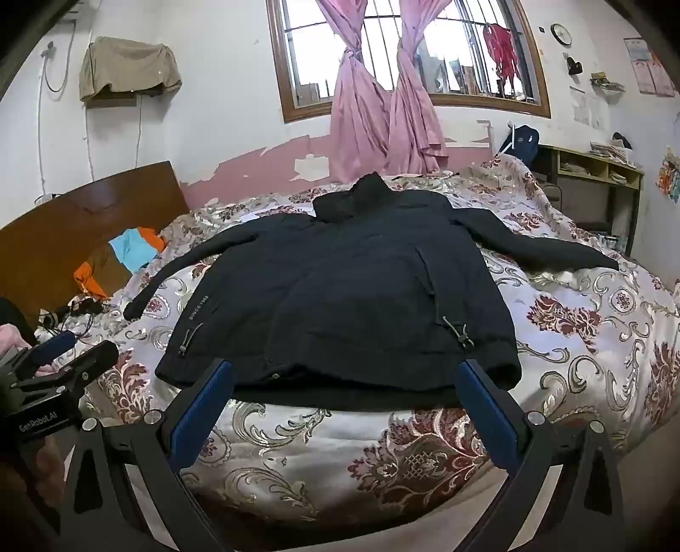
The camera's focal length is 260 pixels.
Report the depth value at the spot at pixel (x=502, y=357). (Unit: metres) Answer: approx. 0.195 m
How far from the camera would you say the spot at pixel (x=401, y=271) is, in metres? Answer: approx. 0.329 m
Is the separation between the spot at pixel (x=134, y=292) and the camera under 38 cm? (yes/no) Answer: no
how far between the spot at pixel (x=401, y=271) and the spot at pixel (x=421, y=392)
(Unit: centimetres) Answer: approx. 15.9 cm
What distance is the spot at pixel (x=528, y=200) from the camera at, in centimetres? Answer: approx. 85.4 cm
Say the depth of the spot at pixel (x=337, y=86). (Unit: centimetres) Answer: approx. 116.8 cm
